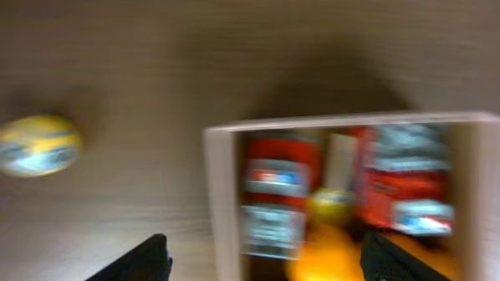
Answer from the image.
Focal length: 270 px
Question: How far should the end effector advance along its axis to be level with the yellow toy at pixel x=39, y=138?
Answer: 6.2 inches

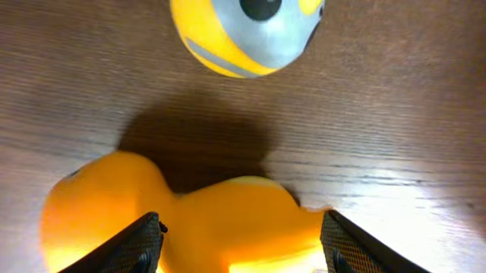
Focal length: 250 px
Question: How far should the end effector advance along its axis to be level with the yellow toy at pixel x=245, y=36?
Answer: 0.6 inches

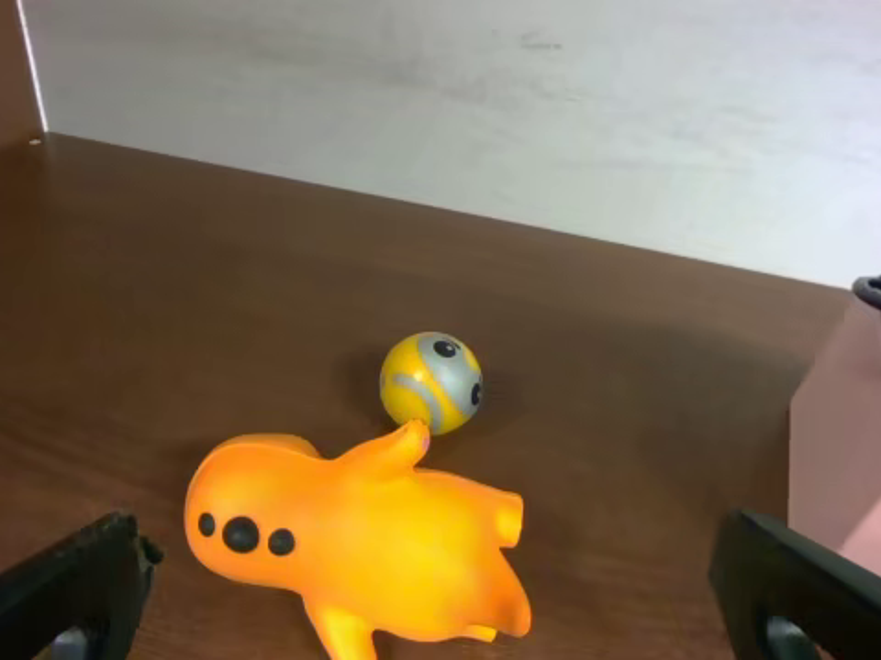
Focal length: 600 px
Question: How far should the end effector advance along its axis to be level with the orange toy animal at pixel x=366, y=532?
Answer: 3.5 inches

